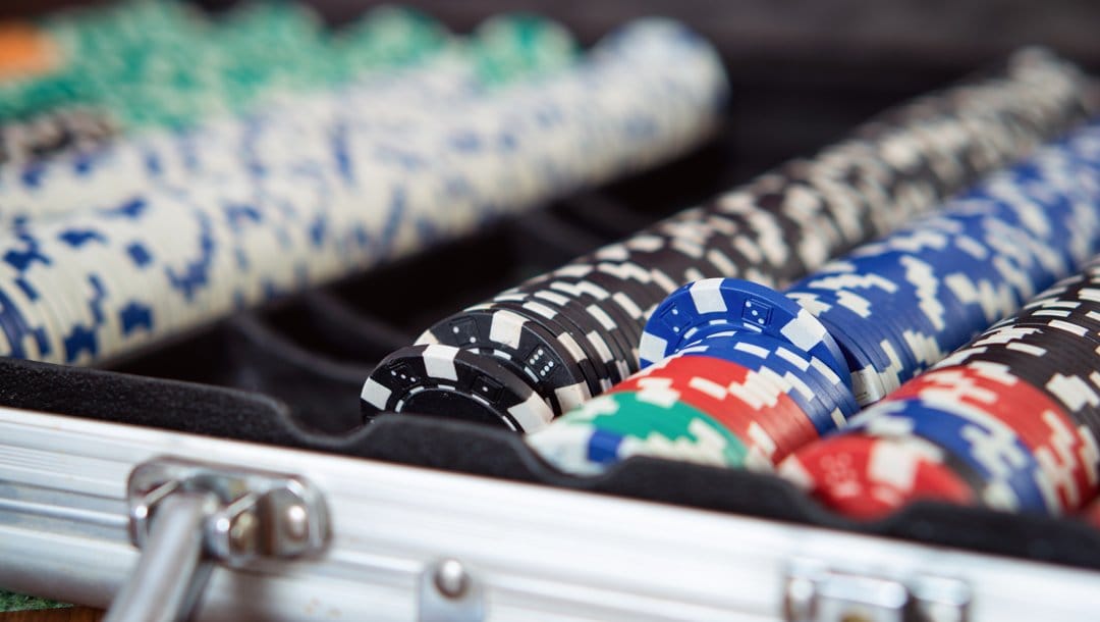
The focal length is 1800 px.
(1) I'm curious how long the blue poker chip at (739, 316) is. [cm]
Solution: 3.6
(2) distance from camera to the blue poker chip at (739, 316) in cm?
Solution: 36.0
